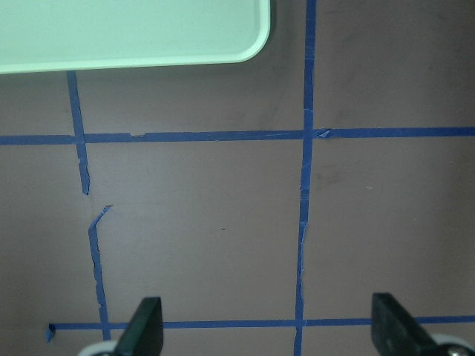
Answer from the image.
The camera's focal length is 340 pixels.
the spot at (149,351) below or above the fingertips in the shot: below
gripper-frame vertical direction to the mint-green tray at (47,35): up
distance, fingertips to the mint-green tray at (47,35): 13.2 in
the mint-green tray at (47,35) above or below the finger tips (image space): above
